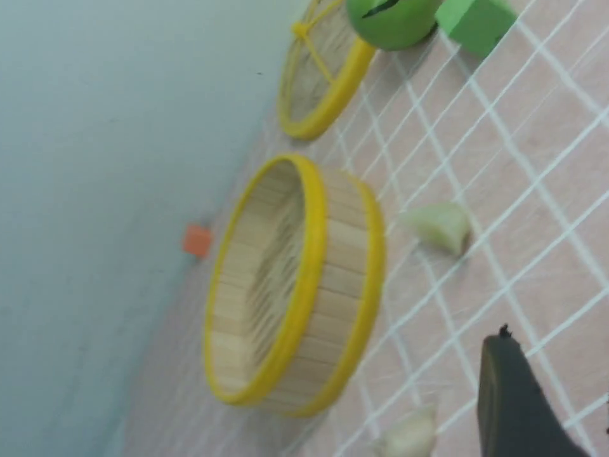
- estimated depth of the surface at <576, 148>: 0.303 meters.
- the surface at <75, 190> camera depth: 0.878 meters.
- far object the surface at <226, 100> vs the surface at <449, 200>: The surface at <226, 100>.
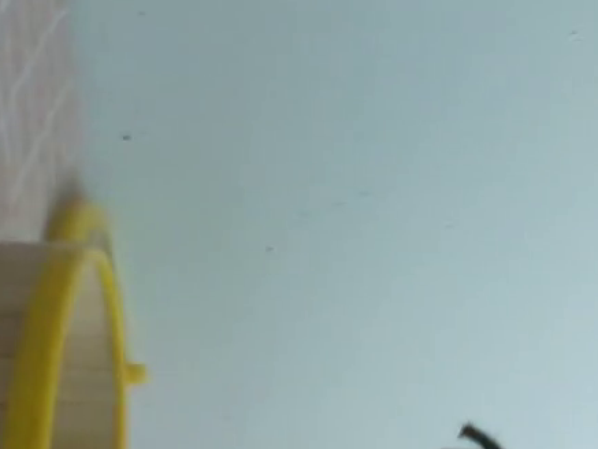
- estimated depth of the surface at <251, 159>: 0.811 meters.
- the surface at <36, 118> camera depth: 0.709 meters.
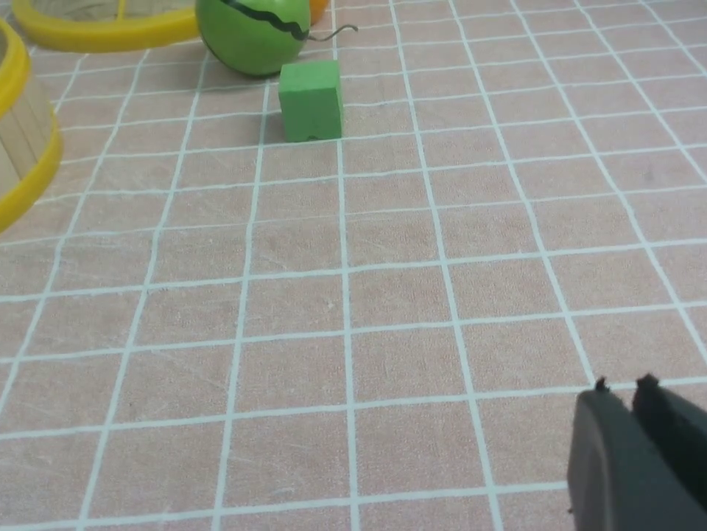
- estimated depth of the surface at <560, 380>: 0.275 meters.
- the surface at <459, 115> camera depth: 0.434 meters.
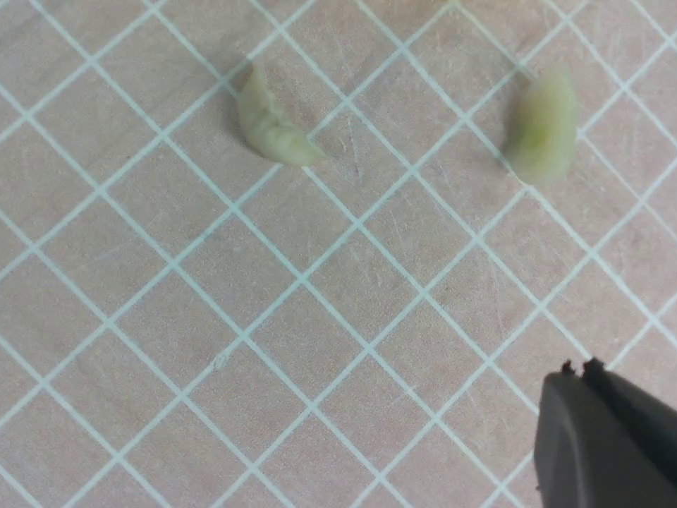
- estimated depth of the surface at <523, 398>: 0.337 meters.
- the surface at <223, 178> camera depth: 0.324 meters.
